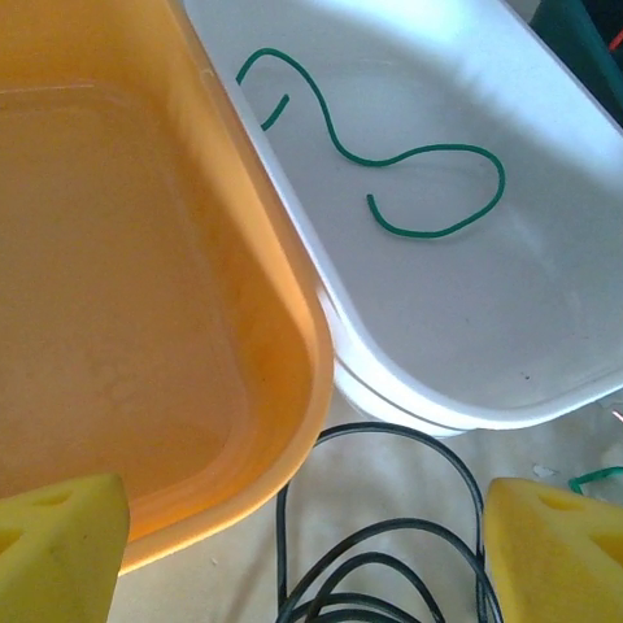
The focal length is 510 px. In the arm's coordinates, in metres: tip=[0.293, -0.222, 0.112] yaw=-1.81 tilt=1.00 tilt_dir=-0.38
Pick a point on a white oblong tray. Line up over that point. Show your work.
White oblong tray: pixel (518, 299)
Where the gripper would land: (242, 552)
Gap right in the image ≈ 0.126 m
Gap up in the image ≈ 0.115 m
Image right, in the arm's axes = (cos(yaw), sin(yaw)) = (cos(-1.81), sin(-1.81)) = (-0.237, -0.972)
Image up, in the arm's axes = (-sin(yaw), cos(yaw)) = (0.972, -0.237)
Move = gap right · image right + gap up · image up = 0.126 · (-0.237, -0.972) + 0.115 · (0.972, -0.237) = (0.082, -0.150) m
Target = tip + move = (0.293, -0.222) + (0.082, -0.150) = (0.375, -0.372) m
Distance to move = √(0.082² + (-0.150)²) = 0.171 m
Lined up before the move (within 0.02 m)? 0.171 ≥ 0.02, so no
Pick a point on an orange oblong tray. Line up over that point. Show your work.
Orange oblong tray: pixel (64, 260)
Where the gripper would land: (242, 552)
Gap right in the image ≈ -0.082 m
Gap up in the image ≈ 0.110 m
Image right, in the arm's axes = (cos(yaw), sin(yaw)) = (cos(-1.81), sin(-1.81)) = (-0.237, -0.972)
Image up, in the arm's axes = (-sin(yaw), cos(yaw)) = (0.972, -0.237)
Move = gap right · image right + gap up · image up = -0.082 · (-0.237, -0.972) + 0.110 · (0.972, -0.237) = (0.126, 0.054) m
Target = tip + move = (0.293, -0.222) + (0.126, 0.054) = (0.419, -0.168) m
Distance to move = √(0.126² + 0.054²) = 0.137 m
Lined up before the move (within 0.02 m)? 0.137 ≥ 0.02, so no
